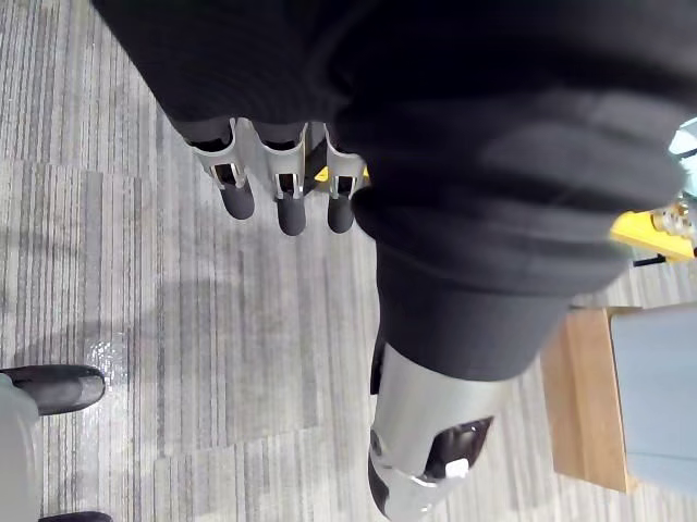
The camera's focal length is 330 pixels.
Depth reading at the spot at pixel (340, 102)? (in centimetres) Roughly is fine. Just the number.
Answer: 7
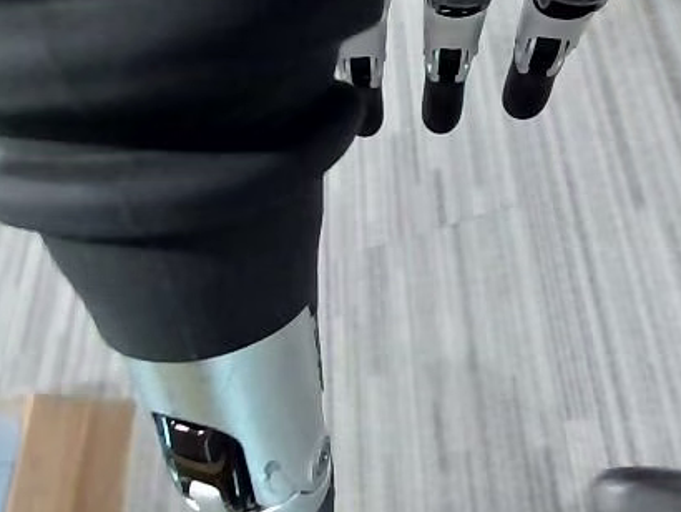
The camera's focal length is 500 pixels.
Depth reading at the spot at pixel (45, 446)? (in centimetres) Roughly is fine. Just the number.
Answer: 93
